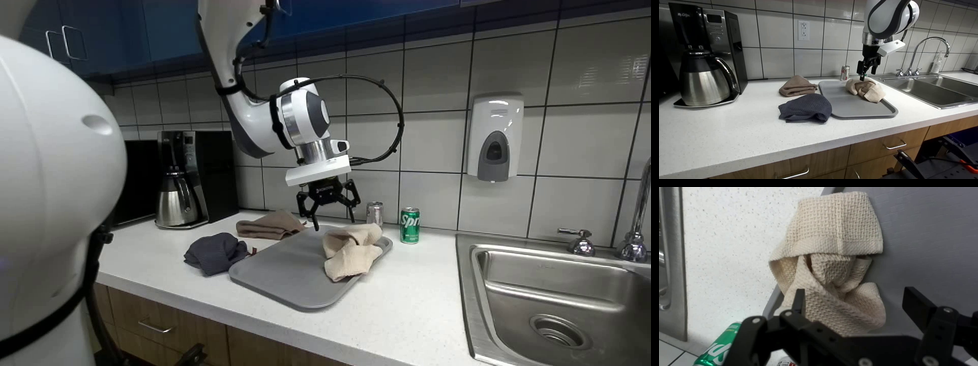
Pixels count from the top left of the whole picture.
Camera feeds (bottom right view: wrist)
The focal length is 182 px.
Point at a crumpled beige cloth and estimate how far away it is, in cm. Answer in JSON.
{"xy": [833, 232], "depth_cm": 20.0}
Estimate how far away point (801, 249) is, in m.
0.199
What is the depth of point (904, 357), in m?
0.078
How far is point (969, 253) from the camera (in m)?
0.226
